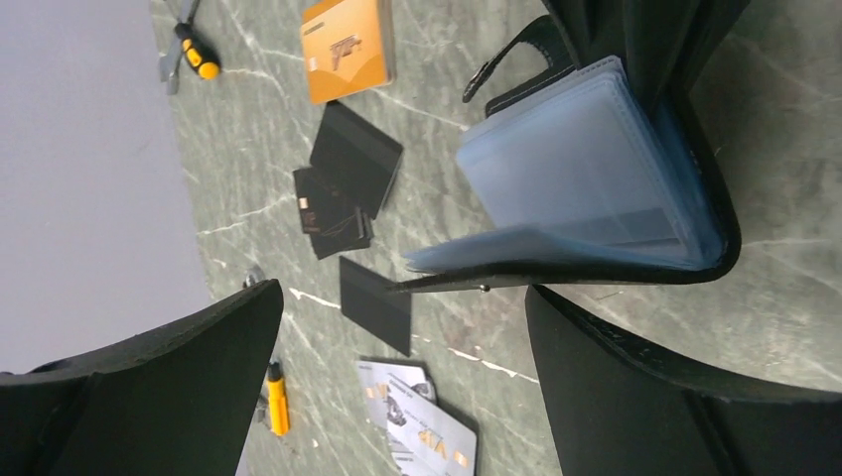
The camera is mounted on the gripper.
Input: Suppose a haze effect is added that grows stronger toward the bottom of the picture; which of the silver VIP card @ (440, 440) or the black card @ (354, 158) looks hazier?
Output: The silver VIP card
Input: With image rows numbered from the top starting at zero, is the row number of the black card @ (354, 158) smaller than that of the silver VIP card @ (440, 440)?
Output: Yes
